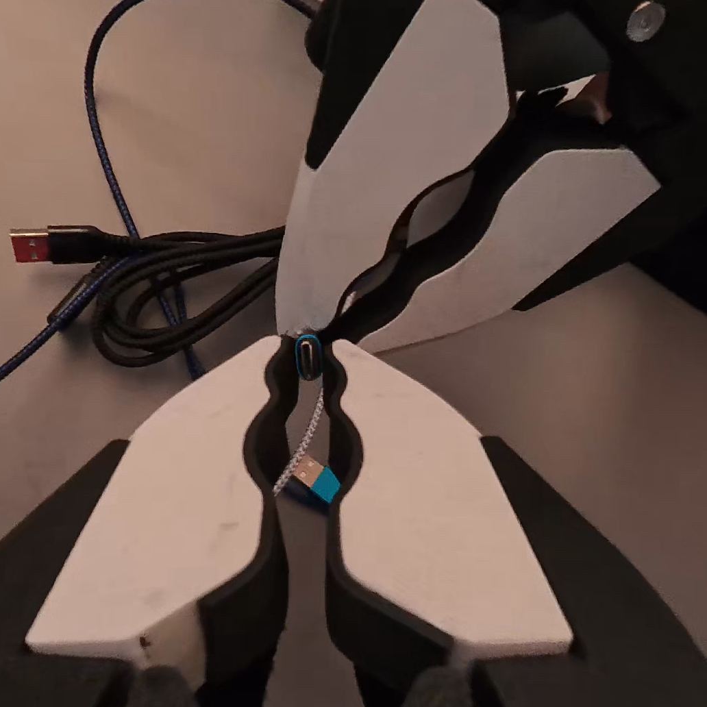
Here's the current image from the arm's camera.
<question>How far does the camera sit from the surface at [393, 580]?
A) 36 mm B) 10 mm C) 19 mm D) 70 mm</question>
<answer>D</answer>
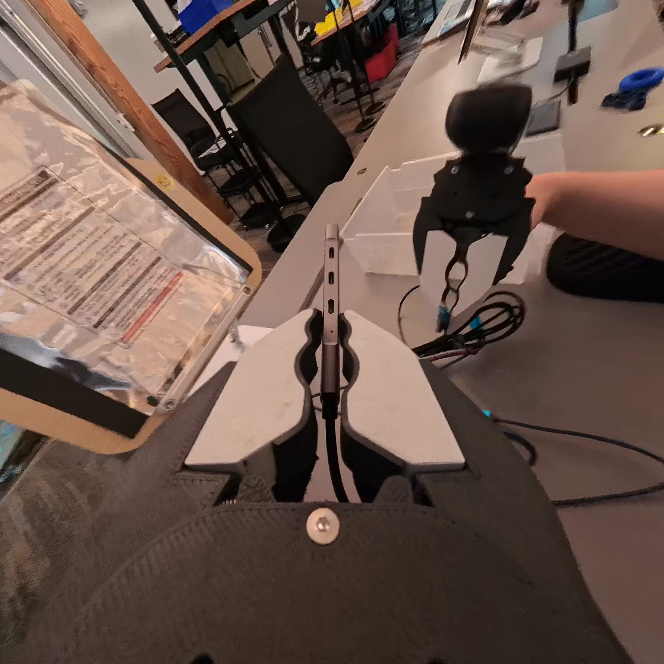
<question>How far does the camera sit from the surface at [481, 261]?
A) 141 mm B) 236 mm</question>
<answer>B</answer>
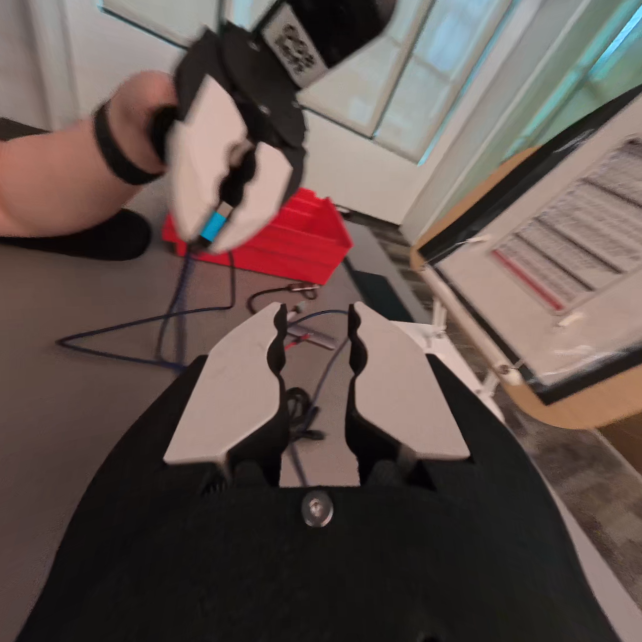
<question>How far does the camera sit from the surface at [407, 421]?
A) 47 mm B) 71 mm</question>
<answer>B</answer>
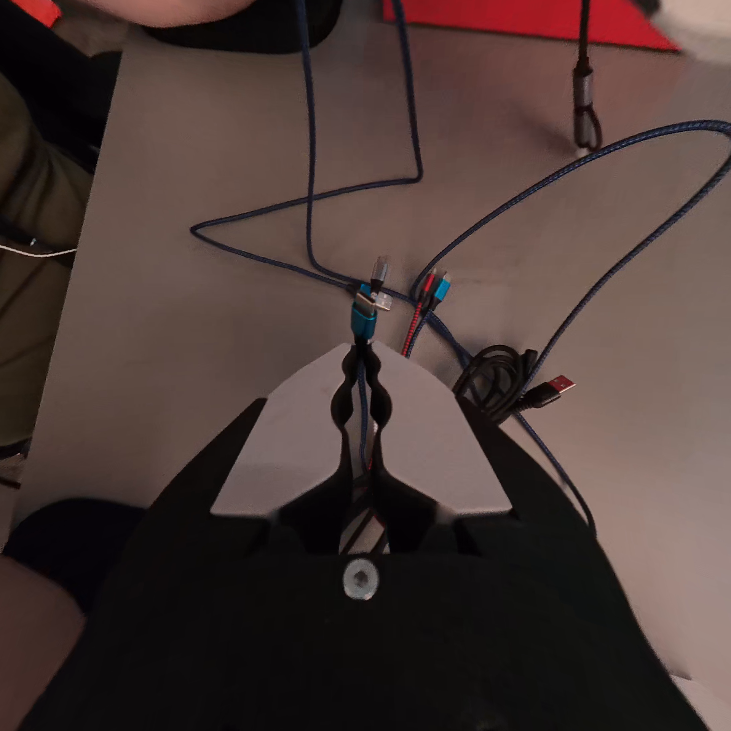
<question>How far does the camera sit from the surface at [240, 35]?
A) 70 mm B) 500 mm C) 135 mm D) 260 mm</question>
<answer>D</answer>
